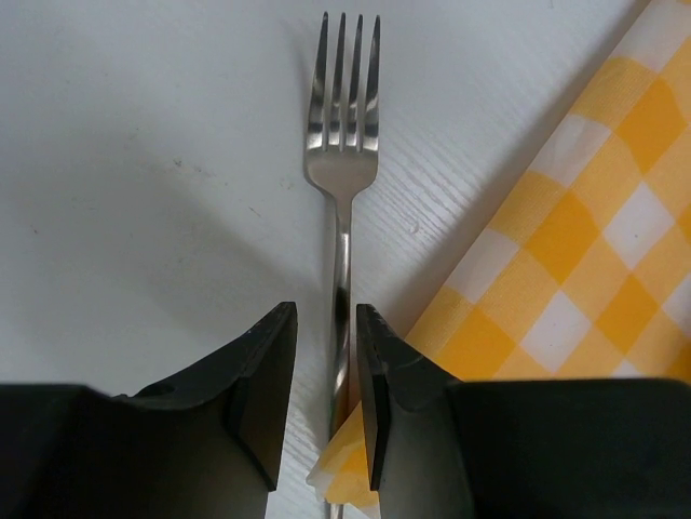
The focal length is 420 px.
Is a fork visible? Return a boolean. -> True
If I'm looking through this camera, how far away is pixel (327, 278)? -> I'd say 6.3 inches.
